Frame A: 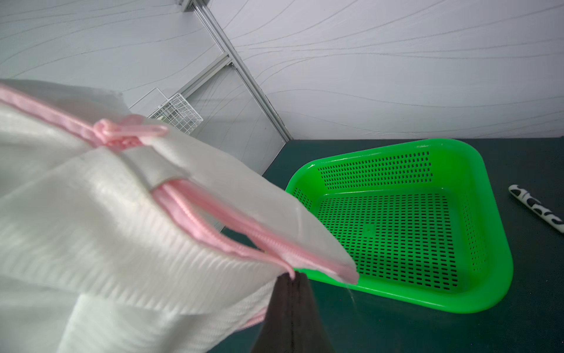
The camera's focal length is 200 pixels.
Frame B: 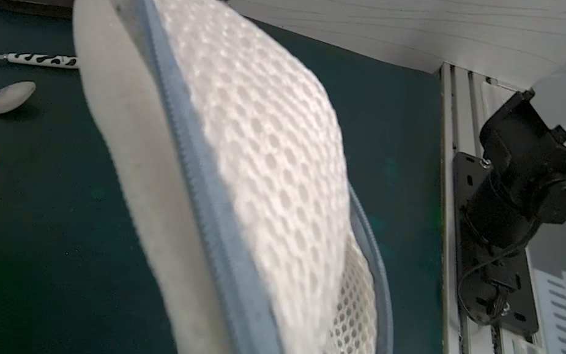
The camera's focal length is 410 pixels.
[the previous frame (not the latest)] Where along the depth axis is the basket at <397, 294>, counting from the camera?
about 0.256 m

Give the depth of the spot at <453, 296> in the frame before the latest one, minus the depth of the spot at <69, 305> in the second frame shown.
-0.108 m

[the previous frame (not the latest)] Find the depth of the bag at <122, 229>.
about 0.066 m

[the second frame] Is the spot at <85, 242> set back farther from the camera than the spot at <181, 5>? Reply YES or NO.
YES

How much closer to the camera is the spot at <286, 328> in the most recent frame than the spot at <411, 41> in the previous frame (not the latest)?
0.332 m

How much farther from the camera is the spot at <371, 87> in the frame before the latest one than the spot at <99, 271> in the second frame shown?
0.160 m

